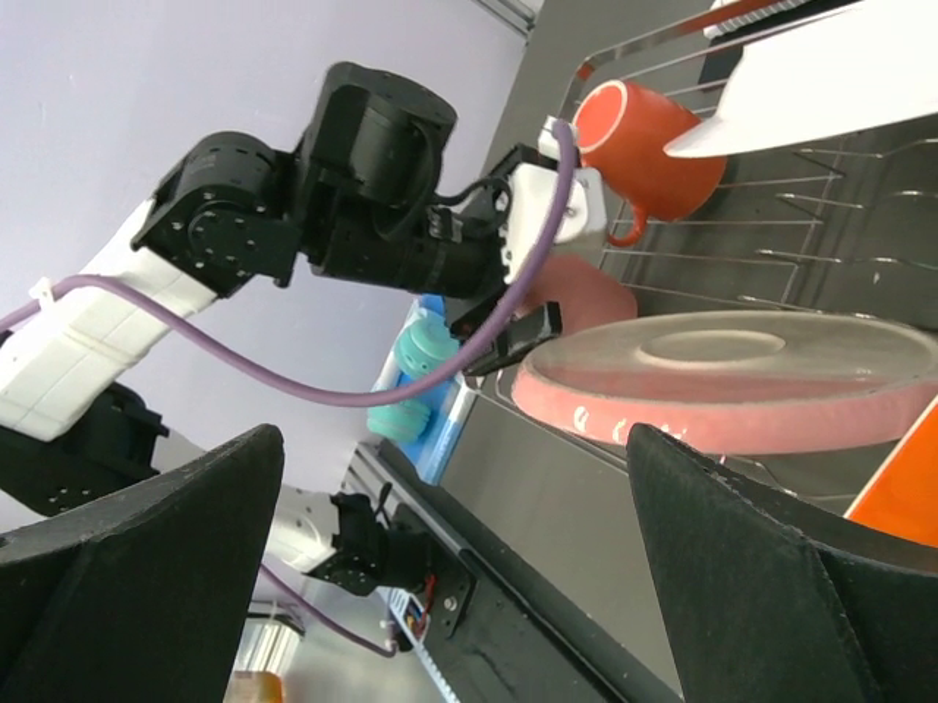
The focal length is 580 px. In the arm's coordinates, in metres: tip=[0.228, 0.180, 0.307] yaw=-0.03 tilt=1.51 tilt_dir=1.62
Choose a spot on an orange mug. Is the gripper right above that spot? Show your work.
Orange mug: pixel (626, 123)
Where the gripper would land: (911, 583)
Error right in the picture ≈ -0.016 m
Error up in the picture ≈ 0.296 m
Picture right, in the arm's axes = (cos(yaw), sin(yaw)) = (cos(-0.03), sin(-0.03)) = (1.000, -0.030)
Picture up, in the arm's axes = (-sin(yaw), cos(yaw)) = (0.030, 1.000)
Move = error right * picture right + error up * picture up = -0.016 * (1.000, -0.030) + 0.296 * (0.030, 1.000) = (-0.007, 0.296) m
Target = tip + move = (0.228, 0.180) + (-0.007, 0.296) = (0.221, 0.476) m
Length of the move = sqrt((-0.007)^2 + 0.296^2) = 0.296 m
Lined up (within 0.02 m)? 0.296 >= 0.02, so no
